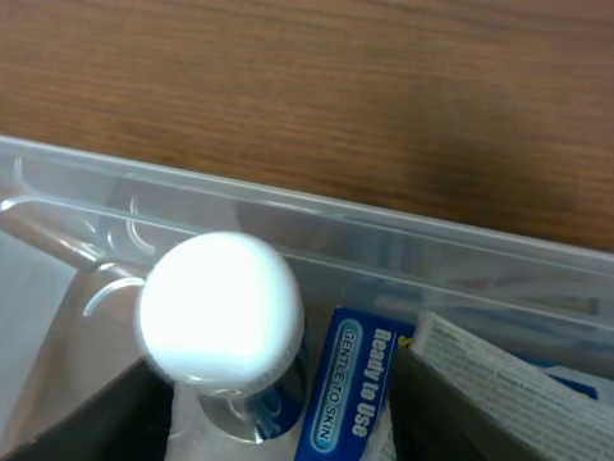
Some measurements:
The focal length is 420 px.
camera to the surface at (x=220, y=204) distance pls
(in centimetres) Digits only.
10.5
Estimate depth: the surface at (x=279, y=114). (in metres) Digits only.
0.225
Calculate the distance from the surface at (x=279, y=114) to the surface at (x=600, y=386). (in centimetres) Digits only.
17.9
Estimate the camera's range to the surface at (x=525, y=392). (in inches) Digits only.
4.7
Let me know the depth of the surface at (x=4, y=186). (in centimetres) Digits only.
12.6
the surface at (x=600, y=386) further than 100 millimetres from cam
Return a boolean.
true
